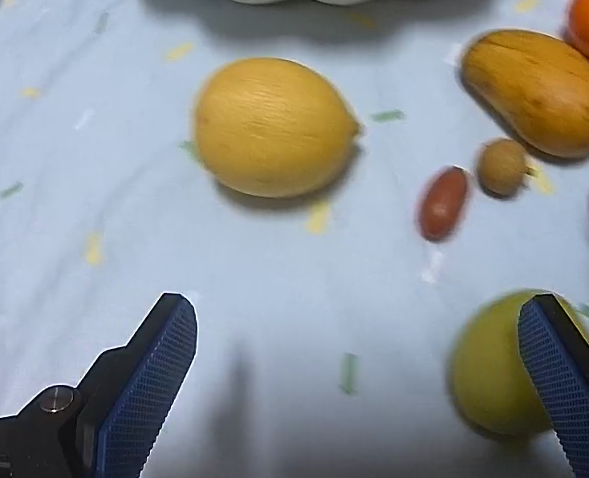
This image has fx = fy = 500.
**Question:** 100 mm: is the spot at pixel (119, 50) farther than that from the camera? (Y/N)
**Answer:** Y

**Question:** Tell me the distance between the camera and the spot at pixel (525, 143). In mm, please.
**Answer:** 195 mm

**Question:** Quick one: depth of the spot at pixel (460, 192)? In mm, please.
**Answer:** 182 mm

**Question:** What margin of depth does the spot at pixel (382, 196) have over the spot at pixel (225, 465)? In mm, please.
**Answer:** 33 mm

